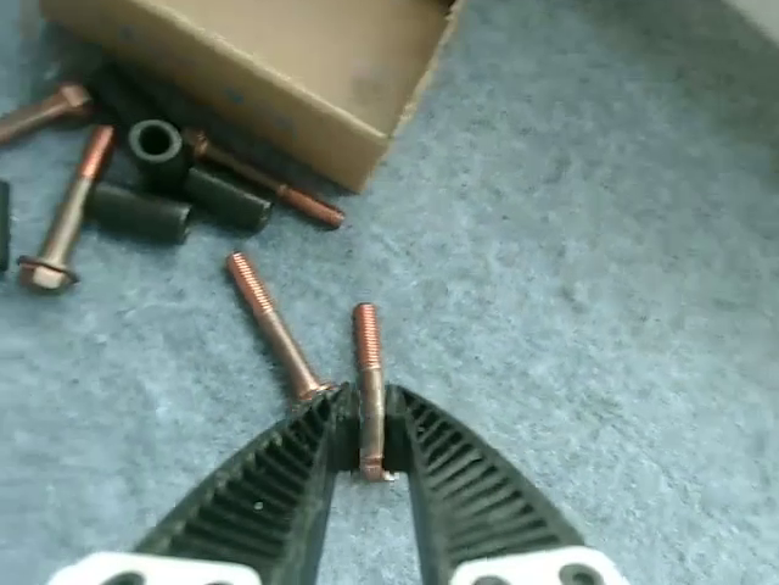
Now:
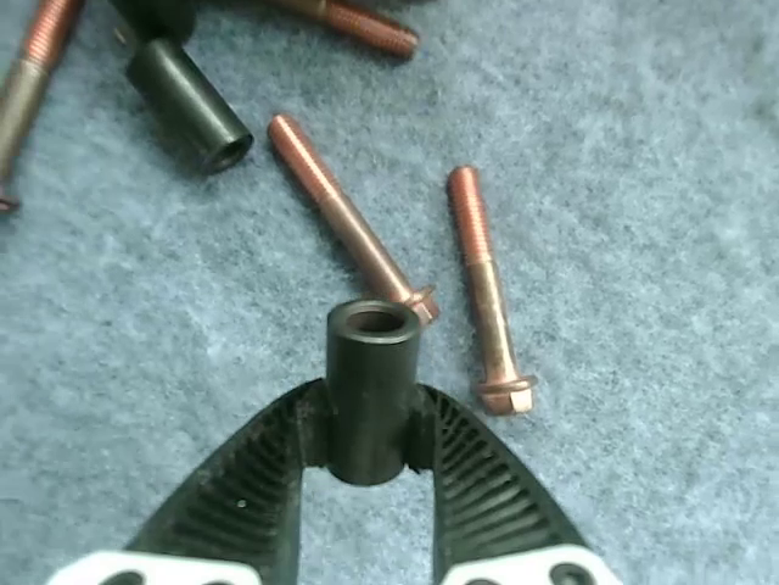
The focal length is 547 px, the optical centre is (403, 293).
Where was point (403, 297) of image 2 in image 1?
[312, 388]
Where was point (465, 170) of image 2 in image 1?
[367, 305]
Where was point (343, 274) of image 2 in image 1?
[270, 367]
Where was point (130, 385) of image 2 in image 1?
[82, 434]
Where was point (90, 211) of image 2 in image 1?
[80, 297]
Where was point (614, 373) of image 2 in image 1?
hidden
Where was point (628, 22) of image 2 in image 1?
[482, 227]
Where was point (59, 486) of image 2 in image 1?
[1, 514]
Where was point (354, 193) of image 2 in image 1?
[286, 310]
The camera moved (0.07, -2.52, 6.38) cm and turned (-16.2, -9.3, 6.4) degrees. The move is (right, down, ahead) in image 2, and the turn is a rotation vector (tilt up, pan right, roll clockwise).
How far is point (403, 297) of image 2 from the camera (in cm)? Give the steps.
Match in image 1: (312, 388)
Lens distortion: small
With the camera's turn undone = (312, 388) rotated by (16.2, 9.3, -6.4) degrees = (405, 236)
Shift in y = 236 - 297 = -61 px
Pixels from centre = 236 - 293 = -57 px
Depth = (focal length * move down - pixels from centre * move ahead) / shift = (547 * (-2.52) - (-57) * 6.38) / (-61) = (-1378.44 - (-363.66)) / (-61) = -1014.78 / (-61) = 16.6 cm
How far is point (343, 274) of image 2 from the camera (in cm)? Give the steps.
Match in image 1: (270, 367)
Lens distortion: small
With the camera's turn undone = (270, 367) rotated by (16.2, 9.3, -6.4) degrees = (362, 221)
Shift in y = 221 - 274 = -53 px
Pixels from centre = 221 - 293 = -72 px
Depth = (focal length * move down - pixels from centre * move ahead) / shift = (547 * (-2.52) - (-72) * 6.38) / (-53) = (-1378.44 - (-459.36)) / (-53) = -919.08 / (-53) = 17.3 cm
